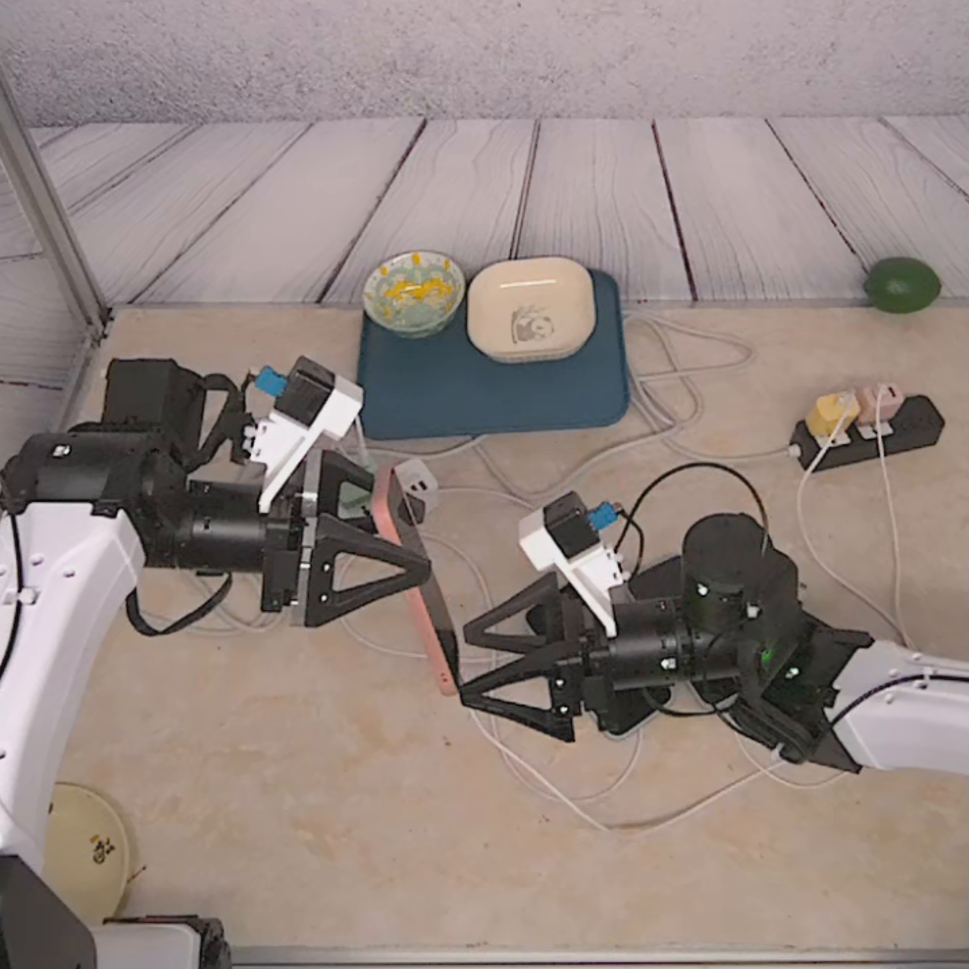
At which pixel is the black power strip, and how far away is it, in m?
(917, 421), 1.090 m
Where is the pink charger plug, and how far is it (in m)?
(884, 400), 1.049 m
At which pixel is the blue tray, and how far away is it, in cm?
(441, 383), 114.1 cm
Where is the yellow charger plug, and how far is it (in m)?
(829, 416), 1.048 m
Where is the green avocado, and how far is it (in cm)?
(894, 285), 121.0 cm
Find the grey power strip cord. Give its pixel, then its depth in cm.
(740, 354), 118.7 cm
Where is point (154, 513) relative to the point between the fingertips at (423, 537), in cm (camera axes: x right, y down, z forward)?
-13.9, -2.9, -10.5
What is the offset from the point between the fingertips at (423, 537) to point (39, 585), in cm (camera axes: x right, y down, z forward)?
-16.9, -0.4, -17.4
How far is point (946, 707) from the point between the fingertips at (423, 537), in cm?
32.6
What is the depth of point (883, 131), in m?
1.091
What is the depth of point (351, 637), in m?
0.953
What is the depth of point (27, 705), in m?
0.453
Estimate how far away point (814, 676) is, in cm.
63.6
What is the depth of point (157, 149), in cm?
110.7
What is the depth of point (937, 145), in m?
1.108
